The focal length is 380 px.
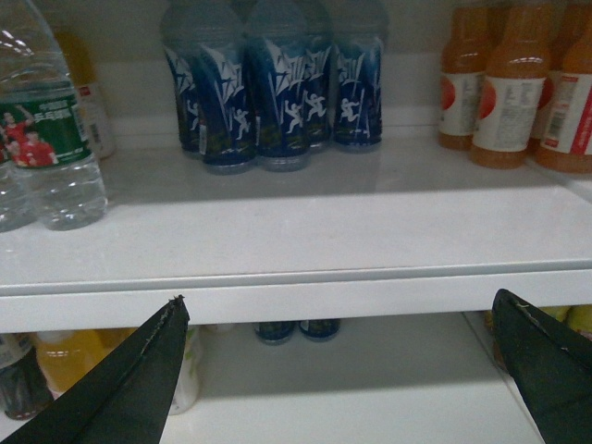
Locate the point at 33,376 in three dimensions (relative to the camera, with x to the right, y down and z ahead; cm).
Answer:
(-35.3, 18.9, 48.6)

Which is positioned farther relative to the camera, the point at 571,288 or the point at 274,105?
the point at 274,105

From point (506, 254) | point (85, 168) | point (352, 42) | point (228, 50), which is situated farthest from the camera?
point (352, 42)

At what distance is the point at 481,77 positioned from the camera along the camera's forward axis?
0.456m

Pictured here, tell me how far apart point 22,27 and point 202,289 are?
239mm

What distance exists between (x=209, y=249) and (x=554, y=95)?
0.412m

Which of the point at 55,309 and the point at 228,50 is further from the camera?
the point at 228,50

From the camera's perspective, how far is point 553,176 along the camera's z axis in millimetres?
423

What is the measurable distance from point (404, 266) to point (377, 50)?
29.8 centimetres

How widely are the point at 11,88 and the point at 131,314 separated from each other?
196 mm

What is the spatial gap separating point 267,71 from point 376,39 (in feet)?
0.473

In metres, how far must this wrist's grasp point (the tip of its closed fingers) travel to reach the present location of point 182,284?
0.207

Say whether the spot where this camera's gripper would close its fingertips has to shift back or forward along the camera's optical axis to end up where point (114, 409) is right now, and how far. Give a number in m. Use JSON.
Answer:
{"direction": "back", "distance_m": 0.034}

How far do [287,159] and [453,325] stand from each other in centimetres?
41.5

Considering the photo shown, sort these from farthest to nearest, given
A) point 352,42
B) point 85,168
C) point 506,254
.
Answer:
1. point 352,42
2. point 85,168
3. point 506,254

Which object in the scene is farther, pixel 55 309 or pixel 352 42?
pixel 352 42

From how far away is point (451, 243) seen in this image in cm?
31.4

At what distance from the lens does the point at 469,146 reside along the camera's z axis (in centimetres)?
50.7

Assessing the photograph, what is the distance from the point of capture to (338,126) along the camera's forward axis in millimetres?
511

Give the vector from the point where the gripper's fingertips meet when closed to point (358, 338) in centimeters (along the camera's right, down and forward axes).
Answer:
(8.3, 15.2, 51.8)

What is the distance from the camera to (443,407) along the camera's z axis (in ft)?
1.671

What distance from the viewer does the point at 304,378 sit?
55.3cm

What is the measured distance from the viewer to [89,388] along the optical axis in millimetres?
68

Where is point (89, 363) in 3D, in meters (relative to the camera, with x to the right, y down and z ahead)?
(-0.247, 0.151, 0.427)

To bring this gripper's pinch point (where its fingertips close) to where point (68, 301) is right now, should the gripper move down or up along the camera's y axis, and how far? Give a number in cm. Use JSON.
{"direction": "down", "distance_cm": 2.8}

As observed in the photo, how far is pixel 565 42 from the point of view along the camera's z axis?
39.8cm

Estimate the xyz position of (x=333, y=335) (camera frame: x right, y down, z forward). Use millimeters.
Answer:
(50, 169, 616)
